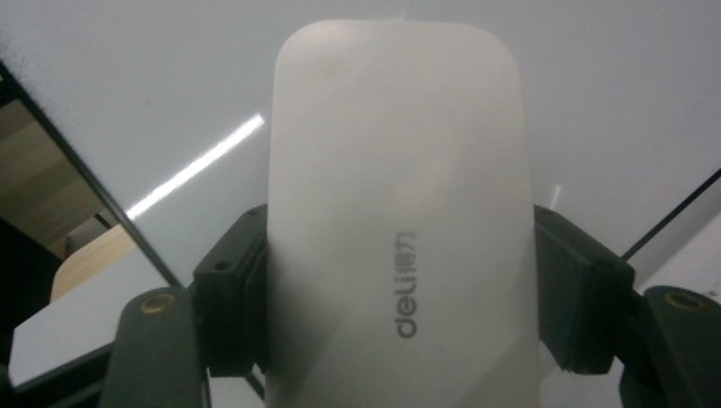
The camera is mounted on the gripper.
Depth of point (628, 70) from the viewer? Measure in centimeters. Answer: 16.1 centimeters
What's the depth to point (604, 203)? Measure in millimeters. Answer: 158 millimeters
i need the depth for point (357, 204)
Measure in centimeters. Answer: 8.1 centimeters
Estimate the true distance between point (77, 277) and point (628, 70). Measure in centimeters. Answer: 47.2 centimeters
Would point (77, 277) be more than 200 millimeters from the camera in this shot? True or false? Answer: true
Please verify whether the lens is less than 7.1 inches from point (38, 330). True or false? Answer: false
